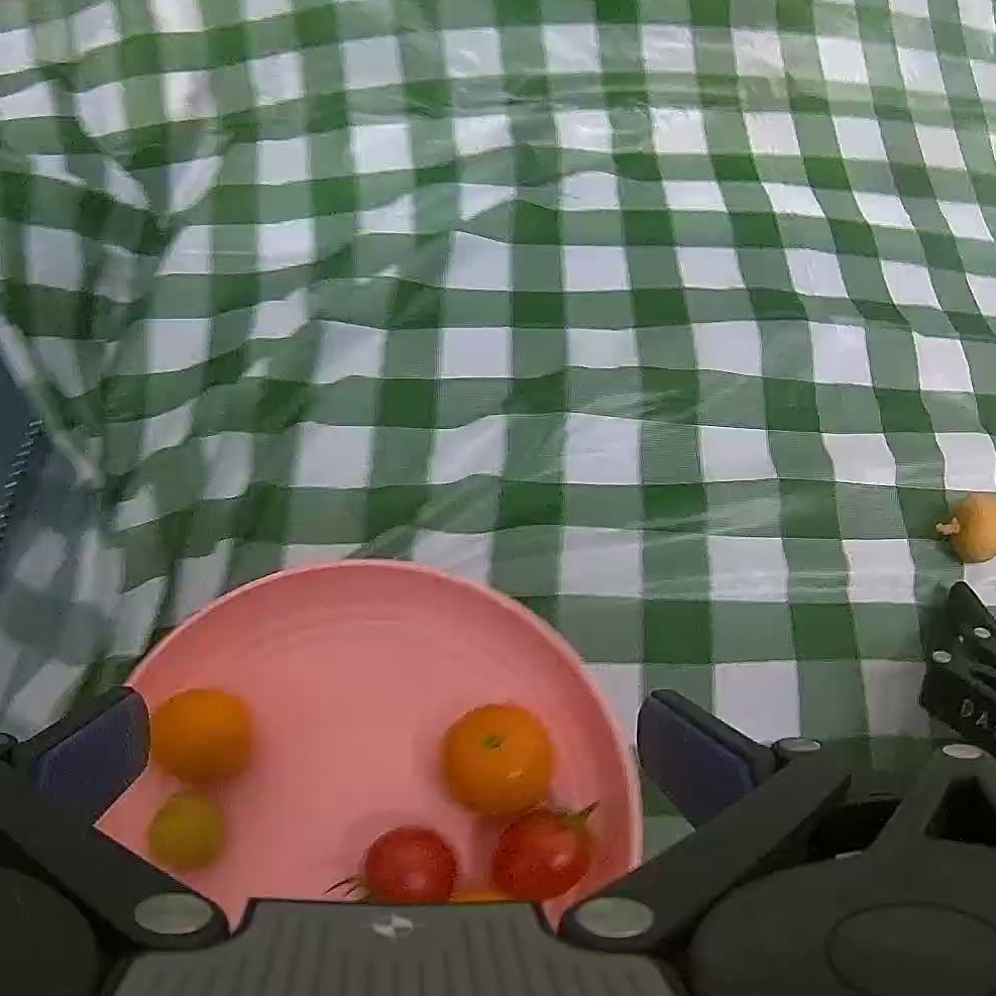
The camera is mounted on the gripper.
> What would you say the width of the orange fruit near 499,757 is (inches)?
1.4 in
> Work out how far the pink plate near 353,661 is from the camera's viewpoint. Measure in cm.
28.0 cm
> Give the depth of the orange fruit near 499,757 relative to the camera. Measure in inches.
9.1 in
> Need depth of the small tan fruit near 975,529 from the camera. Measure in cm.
24.4 cm
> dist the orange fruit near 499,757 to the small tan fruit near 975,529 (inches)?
8.7 in
